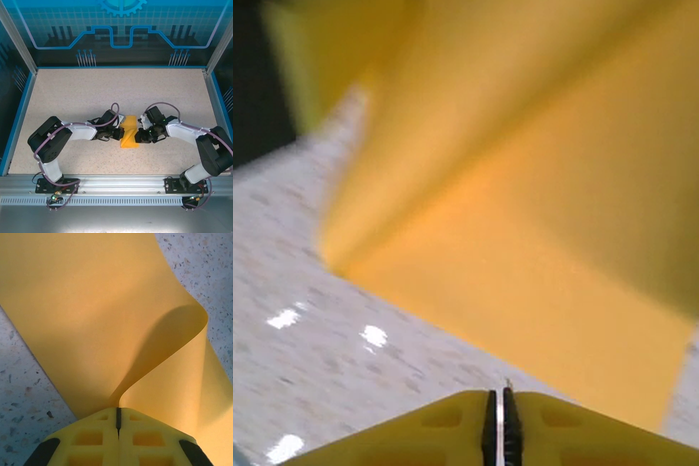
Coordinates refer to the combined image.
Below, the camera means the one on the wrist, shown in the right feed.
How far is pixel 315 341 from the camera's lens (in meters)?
0.197

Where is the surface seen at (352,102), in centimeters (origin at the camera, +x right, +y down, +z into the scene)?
(-3.0, -3.5, 15.0)

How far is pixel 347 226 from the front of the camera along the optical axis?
0.143 m

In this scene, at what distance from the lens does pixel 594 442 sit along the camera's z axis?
0.232 ft

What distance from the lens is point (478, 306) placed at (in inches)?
5.62

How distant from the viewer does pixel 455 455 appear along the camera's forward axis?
0.069 metres

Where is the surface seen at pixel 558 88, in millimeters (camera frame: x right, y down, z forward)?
(18, -29, 109)

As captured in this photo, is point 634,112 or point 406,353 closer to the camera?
point 634,112

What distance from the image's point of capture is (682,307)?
10.8 cm

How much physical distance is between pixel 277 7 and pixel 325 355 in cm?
13.2

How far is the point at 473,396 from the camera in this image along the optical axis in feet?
0.282

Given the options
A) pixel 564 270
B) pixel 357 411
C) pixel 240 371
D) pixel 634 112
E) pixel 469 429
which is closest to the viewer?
pixel 469 429

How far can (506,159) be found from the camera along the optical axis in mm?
124

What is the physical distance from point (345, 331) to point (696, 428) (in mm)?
111

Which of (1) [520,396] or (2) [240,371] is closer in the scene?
(1) [520,396]

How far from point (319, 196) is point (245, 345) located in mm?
93
